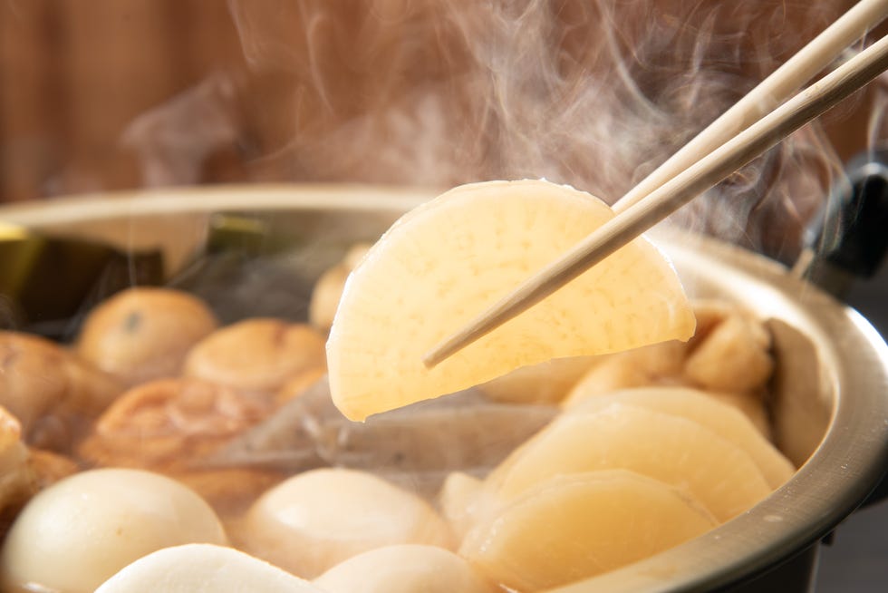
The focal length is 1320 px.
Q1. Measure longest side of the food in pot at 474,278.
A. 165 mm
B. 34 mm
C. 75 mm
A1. C. 75 mm

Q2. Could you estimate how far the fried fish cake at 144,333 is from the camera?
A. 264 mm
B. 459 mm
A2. B. 459 mm

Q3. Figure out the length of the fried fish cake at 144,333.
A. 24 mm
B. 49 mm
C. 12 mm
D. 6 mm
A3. B. 49 mm

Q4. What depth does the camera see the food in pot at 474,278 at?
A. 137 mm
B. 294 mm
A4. B. 294 mm

